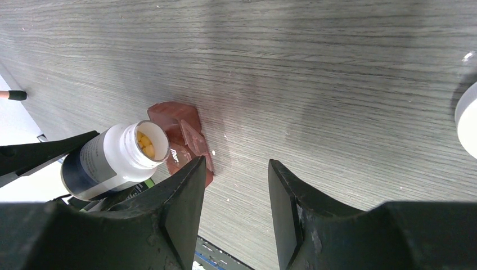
left or right from the jaws to the white plastic pill bottle at (104, 167) = left
approach-axis distance from the gripper tips to the white plastic pill bottle at (104, 167) (centimetres) = 1.2
gripper tip distance to the white cap at (466, 109) (centimetres) = 10.9
